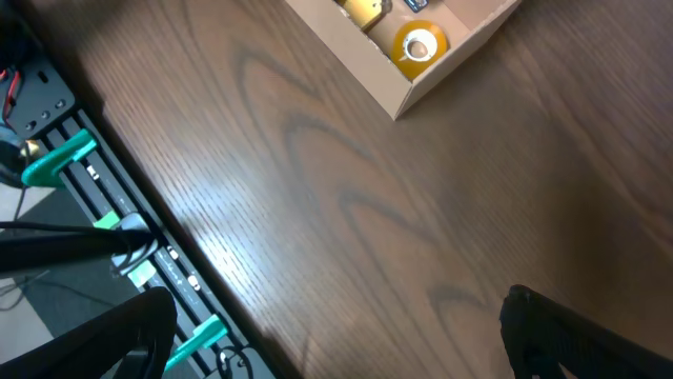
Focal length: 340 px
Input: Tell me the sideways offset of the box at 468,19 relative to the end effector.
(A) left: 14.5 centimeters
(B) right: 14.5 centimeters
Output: (B) right: 14.5 centimeters
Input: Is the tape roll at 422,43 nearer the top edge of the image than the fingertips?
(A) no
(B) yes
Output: (B) yes
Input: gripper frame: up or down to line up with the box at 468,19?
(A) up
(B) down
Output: (A) up
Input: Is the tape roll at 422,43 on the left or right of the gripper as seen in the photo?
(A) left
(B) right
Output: (B) right
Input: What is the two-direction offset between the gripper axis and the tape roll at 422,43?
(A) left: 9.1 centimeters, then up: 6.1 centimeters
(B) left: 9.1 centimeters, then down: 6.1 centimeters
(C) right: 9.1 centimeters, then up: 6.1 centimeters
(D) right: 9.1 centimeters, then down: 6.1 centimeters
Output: (C) right: 9.1 centimeters, then up: 6.1 centimeters
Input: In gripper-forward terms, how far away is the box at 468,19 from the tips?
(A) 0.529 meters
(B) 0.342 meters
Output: (B) 0.342 meters
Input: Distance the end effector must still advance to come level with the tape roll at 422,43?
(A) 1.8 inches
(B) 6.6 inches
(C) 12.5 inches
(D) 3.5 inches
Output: (C) 12.5 inches
